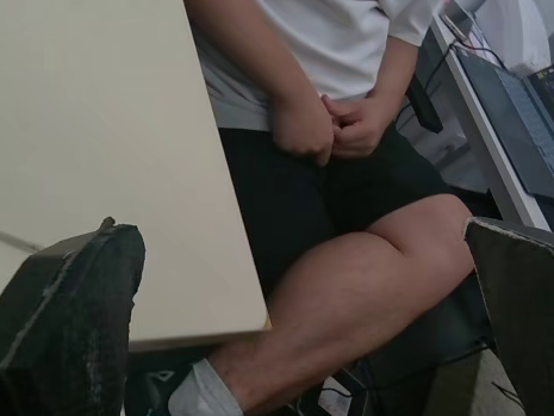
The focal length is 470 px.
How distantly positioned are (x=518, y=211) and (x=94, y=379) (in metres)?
0.84

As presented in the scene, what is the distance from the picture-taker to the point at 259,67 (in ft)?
1.99

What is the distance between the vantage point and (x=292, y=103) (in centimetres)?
63.2

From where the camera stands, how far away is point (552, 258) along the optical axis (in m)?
0.07

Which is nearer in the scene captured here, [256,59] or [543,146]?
[256,59]

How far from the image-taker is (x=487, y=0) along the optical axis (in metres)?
1.16

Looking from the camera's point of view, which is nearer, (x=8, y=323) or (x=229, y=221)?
(x=8, y=323)

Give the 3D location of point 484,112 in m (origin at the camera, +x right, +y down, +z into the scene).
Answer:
(0.396, -0.182, 0.897)

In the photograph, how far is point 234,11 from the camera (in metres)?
0.57

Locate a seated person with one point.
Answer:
(309, 66)

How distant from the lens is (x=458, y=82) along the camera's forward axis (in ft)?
3.10

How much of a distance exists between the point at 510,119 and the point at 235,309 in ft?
2.94

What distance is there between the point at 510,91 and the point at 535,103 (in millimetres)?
104

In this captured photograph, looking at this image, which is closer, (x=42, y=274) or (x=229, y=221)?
(x=42, y=274)

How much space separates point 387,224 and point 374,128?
0.18 metres

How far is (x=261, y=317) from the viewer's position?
0.883 ft

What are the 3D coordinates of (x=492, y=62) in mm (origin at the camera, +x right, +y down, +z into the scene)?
(509, -342, 1110)

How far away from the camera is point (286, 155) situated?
0.69 metres
